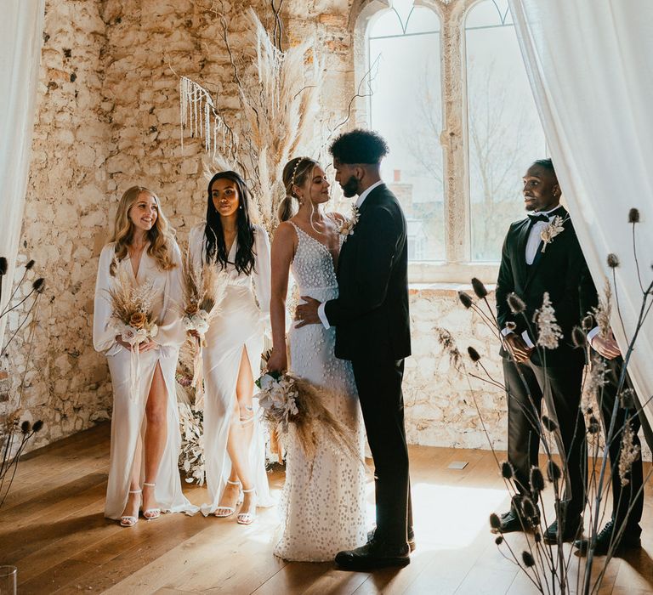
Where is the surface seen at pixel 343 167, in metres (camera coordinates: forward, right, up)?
(3.22, 0.07, 0.55)

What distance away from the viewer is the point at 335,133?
5.41 meters

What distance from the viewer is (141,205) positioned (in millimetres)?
4082

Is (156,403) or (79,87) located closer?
(156,403)

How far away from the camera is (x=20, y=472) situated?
4918 millimetres

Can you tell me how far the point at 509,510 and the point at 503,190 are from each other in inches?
97.5

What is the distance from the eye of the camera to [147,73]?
20.2ft

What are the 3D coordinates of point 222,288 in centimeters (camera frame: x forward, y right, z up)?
(399, -55, 5)

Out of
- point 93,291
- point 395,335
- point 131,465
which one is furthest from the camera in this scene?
point 93,291

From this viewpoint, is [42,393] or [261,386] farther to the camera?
[42,393]

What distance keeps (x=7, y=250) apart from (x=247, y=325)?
75.8 inches

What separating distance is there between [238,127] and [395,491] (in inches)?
137

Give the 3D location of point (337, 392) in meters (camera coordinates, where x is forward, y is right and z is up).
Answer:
(3.41, 0.05, -0.42)

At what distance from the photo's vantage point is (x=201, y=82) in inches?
235

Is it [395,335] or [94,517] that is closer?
[395,335]

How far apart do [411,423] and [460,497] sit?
1179 mm

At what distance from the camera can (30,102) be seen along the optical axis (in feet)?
7.86

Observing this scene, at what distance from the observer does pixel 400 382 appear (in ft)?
10.7

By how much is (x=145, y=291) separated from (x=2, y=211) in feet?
5.56

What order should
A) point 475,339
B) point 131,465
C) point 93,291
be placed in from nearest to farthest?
point 131,465 < point 475,339 < point 93,291

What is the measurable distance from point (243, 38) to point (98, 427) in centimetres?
324

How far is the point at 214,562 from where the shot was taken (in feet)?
11.2

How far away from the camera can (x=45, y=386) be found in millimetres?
5594
